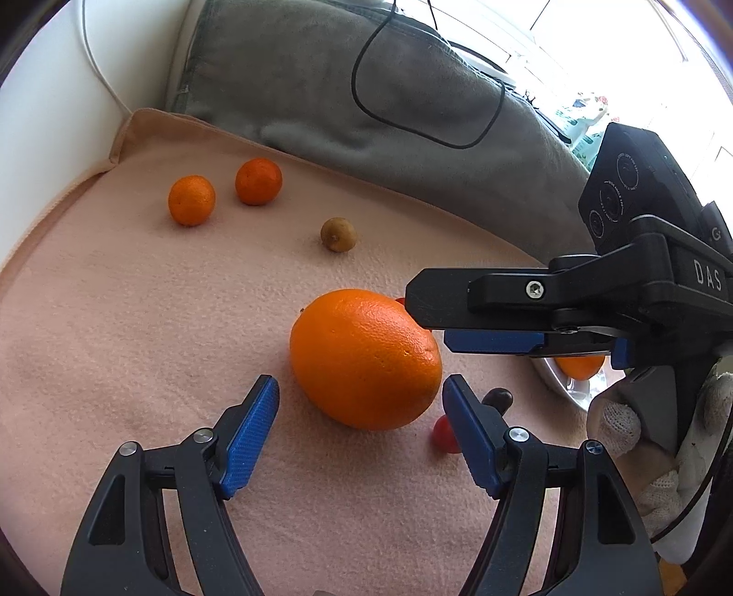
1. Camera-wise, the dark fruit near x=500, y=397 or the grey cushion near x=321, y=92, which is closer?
the dark fruit
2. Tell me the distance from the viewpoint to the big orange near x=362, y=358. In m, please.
0.108 metres
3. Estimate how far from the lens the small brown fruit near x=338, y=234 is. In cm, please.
20.4 centimetres
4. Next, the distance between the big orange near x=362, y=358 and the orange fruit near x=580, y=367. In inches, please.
10.2 inches
